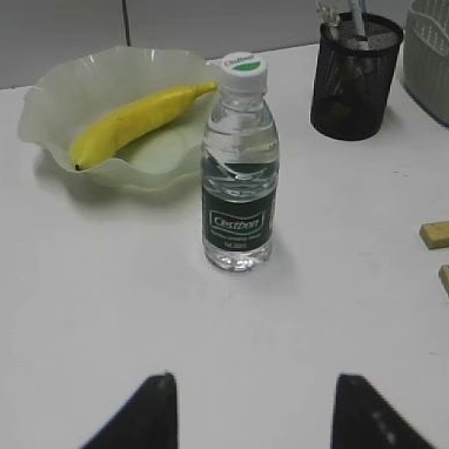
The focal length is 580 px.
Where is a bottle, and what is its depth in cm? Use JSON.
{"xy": [239, 147], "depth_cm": 39.1}
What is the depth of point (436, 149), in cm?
59.7
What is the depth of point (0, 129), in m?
0.605
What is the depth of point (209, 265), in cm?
47.8
